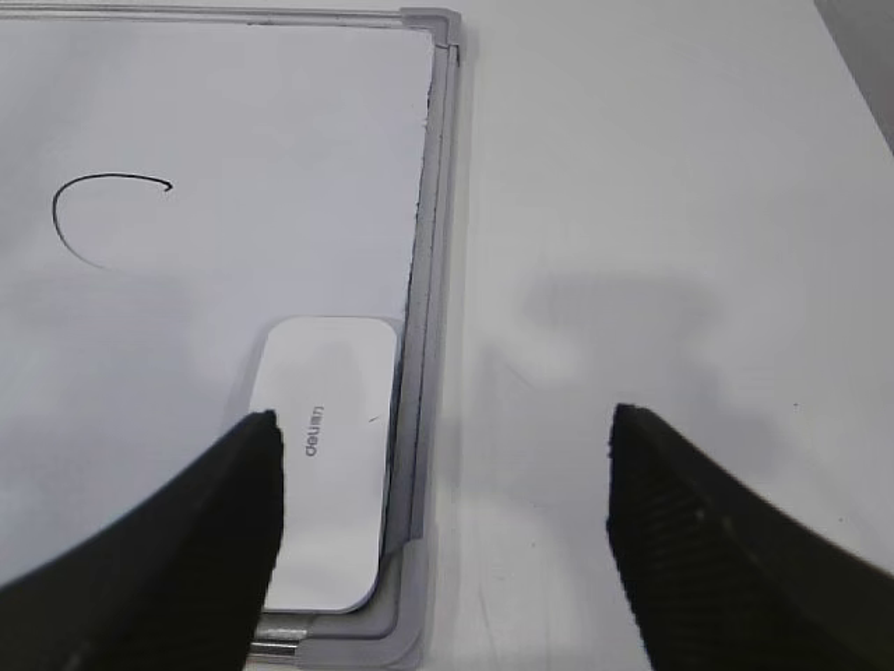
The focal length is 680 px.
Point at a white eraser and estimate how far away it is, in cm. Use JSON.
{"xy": [324, 378], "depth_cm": 30.4}
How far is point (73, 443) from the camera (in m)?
0.32
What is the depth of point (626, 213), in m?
0.42
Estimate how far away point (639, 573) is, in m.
0.11
